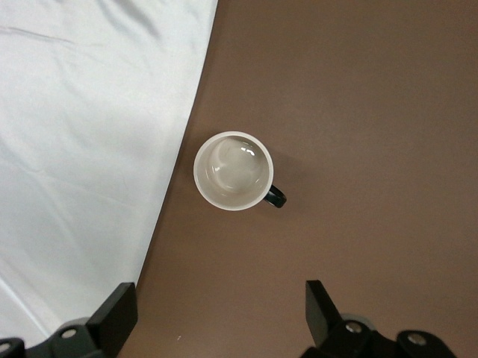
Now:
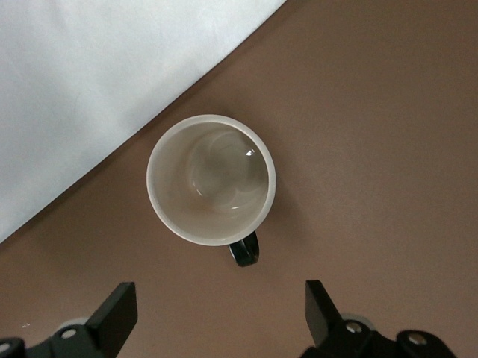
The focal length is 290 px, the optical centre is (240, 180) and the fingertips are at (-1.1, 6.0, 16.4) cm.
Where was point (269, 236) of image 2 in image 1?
[286, 185]
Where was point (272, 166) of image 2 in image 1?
[260, 142]
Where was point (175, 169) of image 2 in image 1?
[207, 181]
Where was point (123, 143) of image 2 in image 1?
[171, 176]
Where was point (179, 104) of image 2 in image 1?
[186, 142]
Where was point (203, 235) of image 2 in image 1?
[246, 202]
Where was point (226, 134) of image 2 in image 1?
[223, 143]
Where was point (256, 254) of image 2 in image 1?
[283, 195]
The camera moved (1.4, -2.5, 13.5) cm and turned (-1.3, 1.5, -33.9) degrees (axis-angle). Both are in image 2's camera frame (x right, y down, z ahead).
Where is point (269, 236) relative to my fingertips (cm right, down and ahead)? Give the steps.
Match in image 1: (286, 185)
Lens distortion: small
With the camera's turn undone = (286, 185) rotated by (1.3, -1.5, 33.9) degrees = (270, 201)
Parallax in y = 201 - 236 = -35 px
Pixels from centre = 201 - 180 = 21 px
Depth = (focal length * move down - pixels from centre * move ahead) / parallax = (290 * (-2.5) - 21 * 13.5) / (-35) = (-725 - 283.5) / (-35) = -1008.5 / (-35) = 28.8 cm
Right of the camera = (x - centre x) * depth / focal length = (269 - 240) * 28.8 / 290 = 2.9 cm
Down from the camera = (y - centre y) * depth / focal length = (236 - 180) * 28.8 / 290 = 5.6 cm
Offset = (right, down, depth) - fingertips = (2.9, 5.6, 28.8) - (-1.1, 6.0, 16.4) = (4.0, -0.4, 12.4) cm
If I closed now, would that point be between the fingertips? no
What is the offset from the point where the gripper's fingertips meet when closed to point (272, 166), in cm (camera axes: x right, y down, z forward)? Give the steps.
Match in image 1: (260, 142)
Lens distortion: small
With the camera's turn undone = (260, 142) rotated by (1.3, -1.5, 33.9) degrees = (273, 151)
Parallax in y = 151 - 166 = -15 px
Pixels from centre = 151 - 180 = -29 px
Depth = (focal length * move down - pixels from centre * move ahead) / parallax = (290 * (-2.5) - (-29) * 13.5) / (-15) = (-725 - (-391.5)) / (-15) = -333.5 / (-15) = 22.2 cm
Right of the camera = (x - centre x) * depth / focal length = (272 - 240) * 22.2 / 290 = 2.4 cm
Down from the camera = (y - centre y) * depth / focal length = (166 - 180) * 22.2 / 290 = -1.1 cm
Offset = (right, down, depth) - fingertips = (2.4, -1.1, 22.2) - (-1.1, 6.0, 16.4) = (3.5, -7.1, 5.8) cm
If I closed now, would that point be between the fingertips? no
